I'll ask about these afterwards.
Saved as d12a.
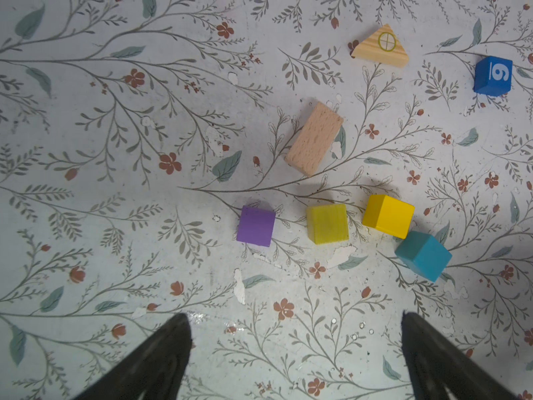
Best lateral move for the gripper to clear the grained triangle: left.
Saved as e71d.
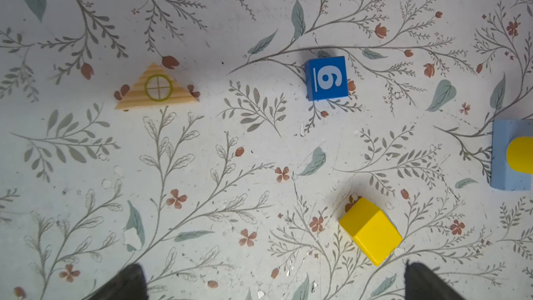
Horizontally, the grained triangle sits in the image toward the left.
